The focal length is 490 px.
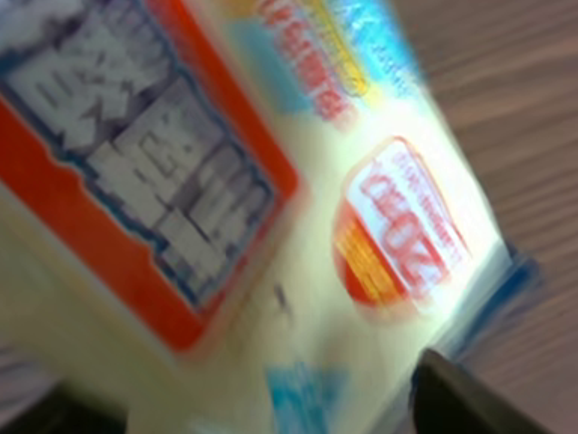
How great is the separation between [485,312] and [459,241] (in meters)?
0.029

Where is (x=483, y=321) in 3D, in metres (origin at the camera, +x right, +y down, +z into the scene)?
(0.065, 0.035, 0.166)

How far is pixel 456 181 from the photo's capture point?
0.480ft

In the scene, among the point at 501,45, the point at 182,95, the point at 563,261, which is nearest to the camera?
the point at 182,95

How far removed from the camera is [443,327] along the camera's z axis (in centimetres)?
16.2

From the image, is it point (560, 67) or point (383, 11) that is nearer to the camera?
point (383, 11)

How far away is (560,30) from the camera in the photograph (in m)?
0.141

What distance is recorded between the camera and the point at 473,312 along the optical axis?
163 mm

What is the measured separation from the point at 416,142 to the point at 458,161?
1.6cm

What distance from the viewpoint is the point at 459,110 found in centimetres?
13.9

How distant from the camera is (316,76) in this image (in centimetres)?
12.4

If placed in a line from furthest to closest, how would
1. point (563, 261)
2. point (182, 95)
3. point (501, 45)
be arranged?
1. point (563, 261)
2. point (501, 45)
3. point (182, 95)

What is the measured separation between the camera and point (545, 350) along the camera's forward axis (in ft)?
0.585

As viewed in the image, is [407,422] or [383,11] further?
[407,422]

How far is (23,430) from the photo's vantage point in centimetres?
6.3

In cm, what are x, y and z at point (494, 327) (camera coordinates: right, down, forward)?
(6.9, 3.7, 16.8)

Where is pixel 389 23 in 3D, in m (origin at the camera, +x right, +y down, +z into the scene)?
(0.026, -0.050, 0.126)

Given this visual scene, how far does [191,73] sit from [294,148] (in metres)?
0.033

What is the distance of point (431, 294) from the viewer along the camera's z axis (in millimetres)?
156

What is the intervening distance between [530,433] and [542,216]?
0.111 metres

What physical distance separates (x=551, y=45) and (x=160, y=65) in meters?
0.111

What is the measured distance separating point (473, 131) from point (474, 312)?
2.37 inches

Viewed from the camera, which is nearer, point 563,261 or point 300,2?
point 300,2
